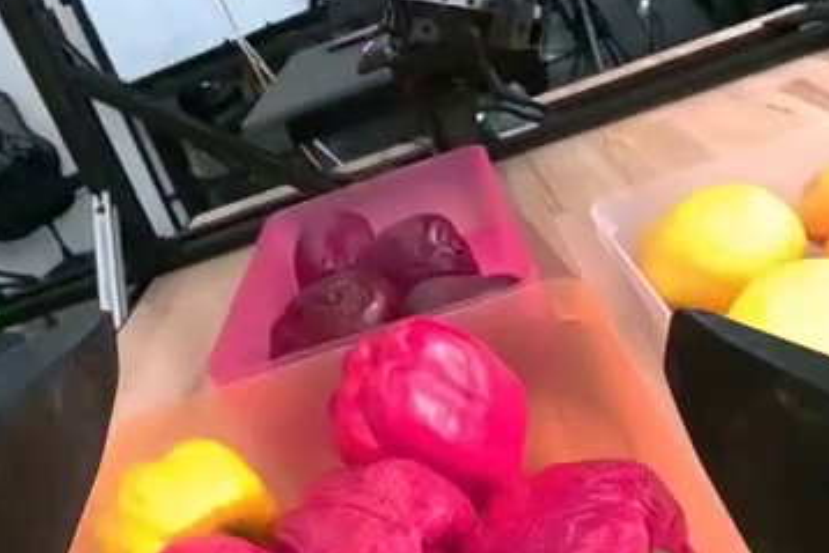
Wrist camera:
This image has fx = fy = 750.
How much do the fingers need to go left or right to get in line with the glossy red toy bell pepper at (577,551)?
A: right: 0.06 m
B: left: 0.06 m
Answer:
A
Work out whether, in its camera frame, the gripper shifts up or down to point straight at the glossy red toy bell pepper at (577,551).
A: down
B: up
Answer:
A
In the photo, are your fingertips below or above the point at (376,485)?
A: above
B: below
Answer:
A
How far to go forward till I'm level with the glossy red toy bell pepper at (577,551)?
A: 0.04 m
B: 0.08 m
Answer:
B
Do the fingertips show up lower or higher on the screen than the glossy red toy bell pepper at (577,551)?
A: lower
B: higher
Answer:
B
